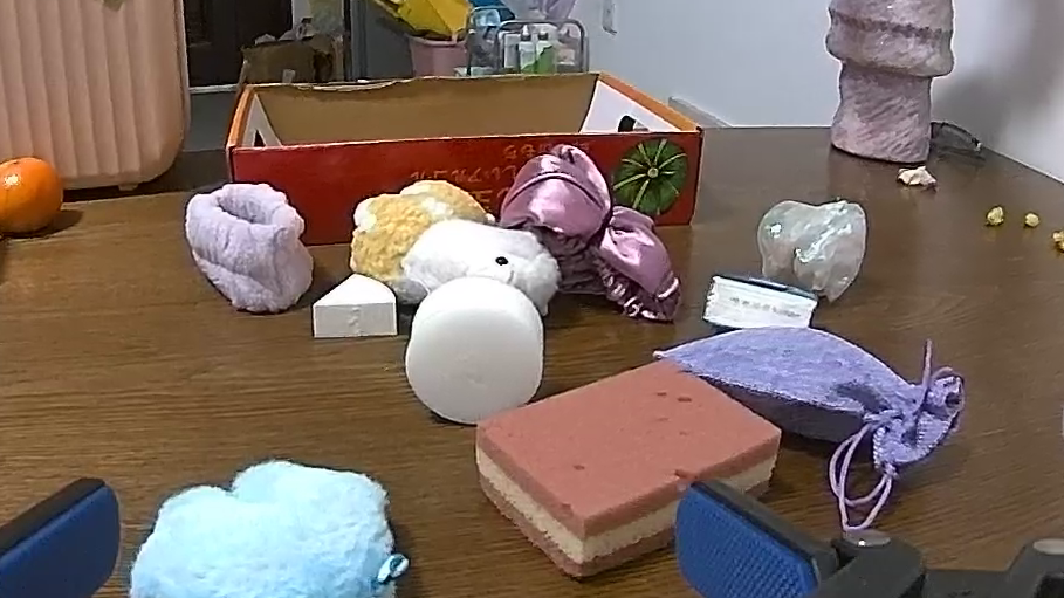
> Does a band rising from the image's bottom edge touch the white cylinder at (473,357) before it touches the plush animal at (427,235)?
Yes.
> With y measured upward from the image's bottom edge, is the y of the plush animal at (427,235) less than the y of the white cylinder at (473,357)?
No.
